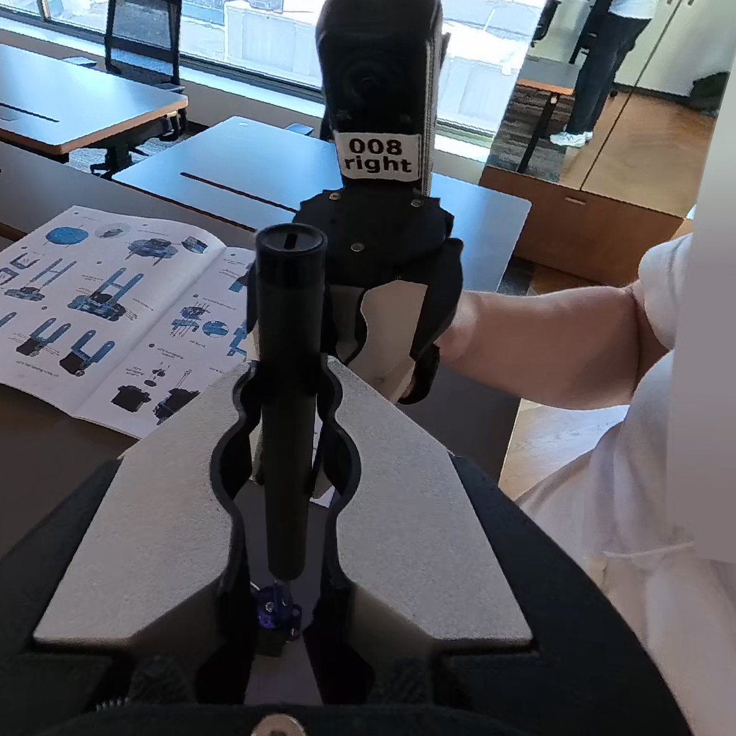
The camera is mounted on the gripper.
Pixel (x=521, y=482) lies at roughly 1.767 m from the camera.
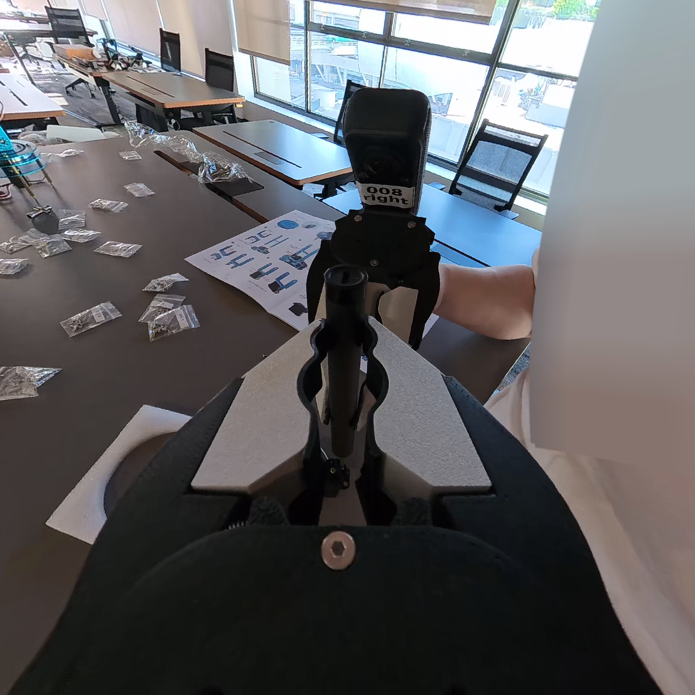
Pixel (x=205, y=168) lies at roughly 0.738 m from the camera.
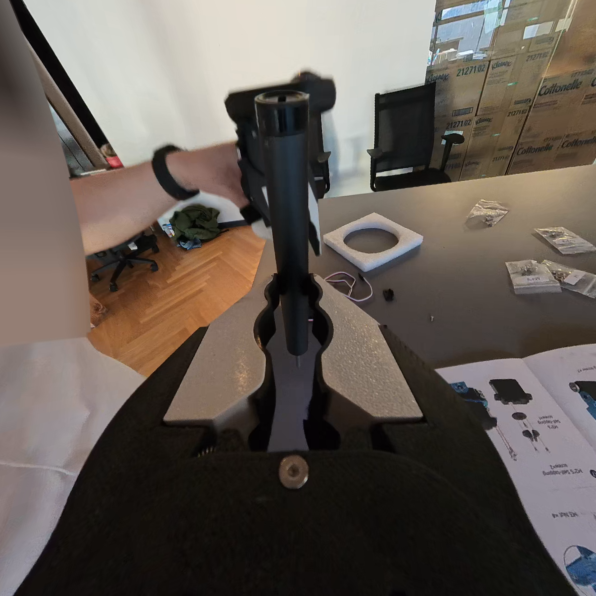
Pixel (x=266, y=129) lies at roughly 0.079 m from the camera.
